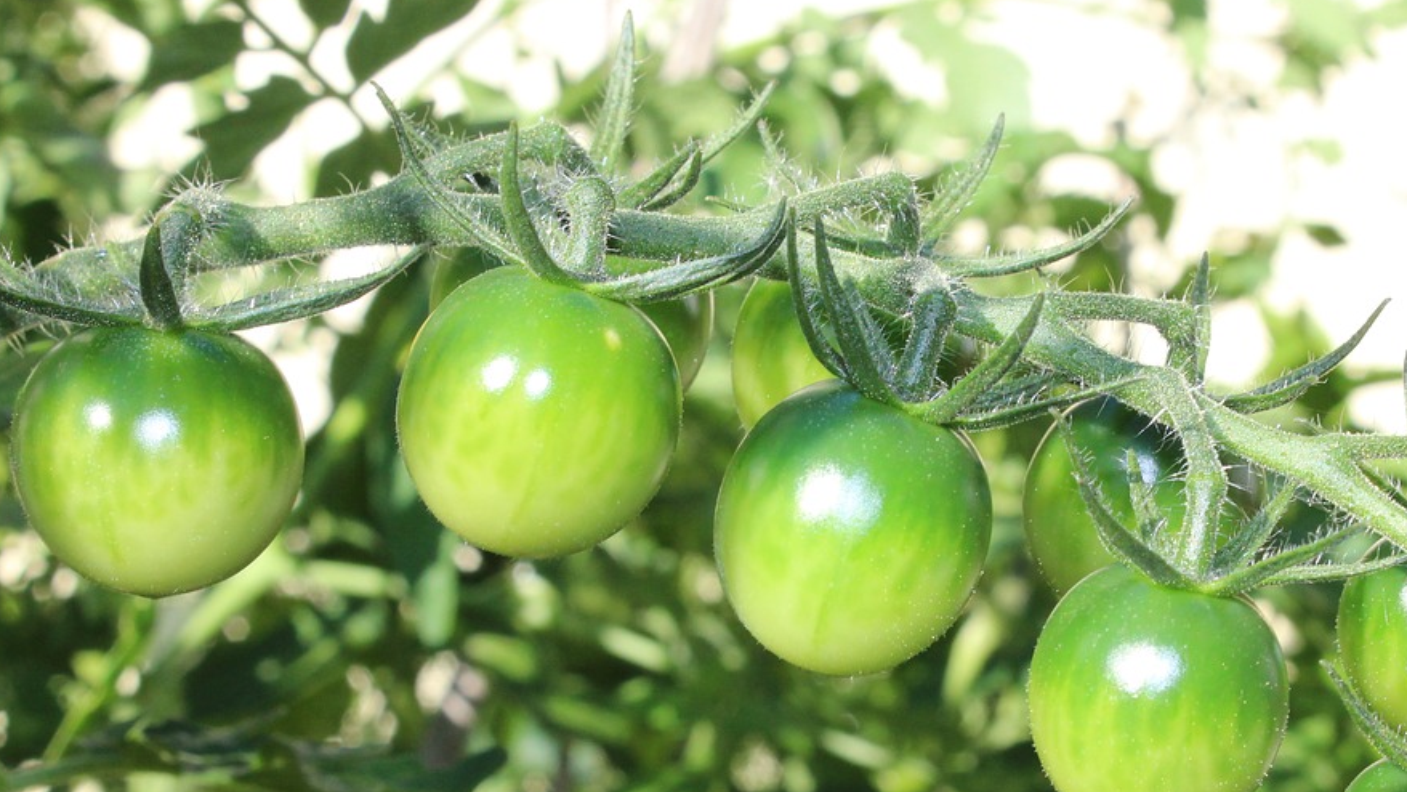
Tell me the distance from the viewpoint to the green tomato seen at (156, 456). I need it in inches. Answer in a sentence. Looking through the camera, the green tomato seen at (156, 456) is about 9.2 inches away.
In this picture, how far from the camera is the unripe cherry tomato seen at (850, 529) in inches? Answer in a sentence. From the look of it, the unripe cherry tomato seen at (850, 529) is 9.7 inches from the camera.
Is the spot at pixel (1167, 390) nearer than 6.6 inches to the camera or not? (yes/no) No.
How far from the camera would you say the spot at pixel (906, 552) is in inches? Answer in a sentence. Seen from the camera, the spot at pixel (906, 552) lies at a depth of 9.8 inches.
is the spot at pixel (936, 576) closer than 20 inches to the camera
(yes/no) Yes.
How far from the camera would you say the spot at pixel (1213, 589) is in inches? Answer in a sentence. The camera is separated from the spot at pixel (1213, 589) by 9.8 inches.
